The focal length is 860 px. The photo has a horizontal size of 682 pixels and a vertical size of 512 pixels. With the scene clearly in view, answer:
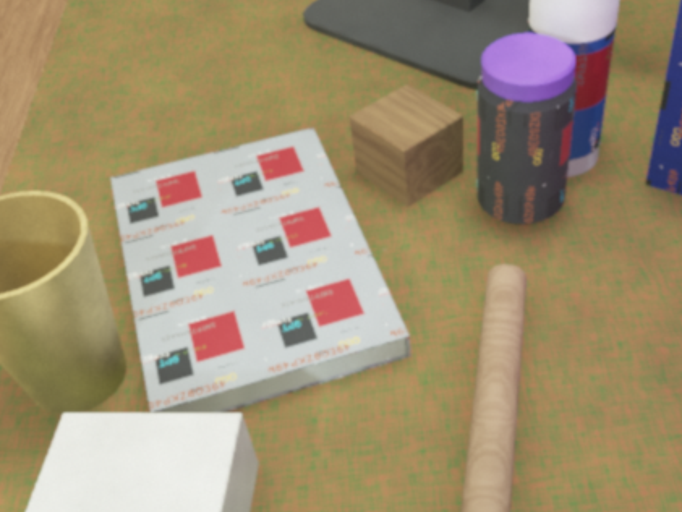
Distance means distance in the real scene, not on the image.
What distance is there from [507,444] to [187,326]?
0.690 ft

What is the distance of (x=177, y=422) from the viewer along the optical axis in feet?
1.45

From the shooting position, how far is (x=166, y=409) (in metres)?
0.49

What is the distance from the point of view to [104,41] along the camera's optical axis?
83.3 centimetres

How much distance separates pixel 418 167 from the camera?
1.975 feet

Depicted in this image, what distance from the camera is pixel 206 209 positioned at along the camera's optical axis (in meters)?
0.61

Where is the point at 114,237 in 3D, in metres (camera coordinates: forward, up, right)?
(0.629, 0.013, -0.161)

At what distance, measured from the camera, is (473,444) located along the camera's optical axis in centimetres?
44.4

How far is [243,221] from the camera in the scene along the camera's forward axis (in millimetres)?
597

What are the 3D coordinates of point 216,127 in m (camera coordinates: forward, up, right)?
(0.715, 0.104, -0.101)

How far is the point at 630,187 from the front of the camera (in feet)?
2.00

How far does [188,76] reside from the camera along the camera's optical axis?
30.46 inches

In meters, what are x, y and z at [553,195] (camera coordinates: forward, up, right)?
(0.573, 0.041, 0.143)
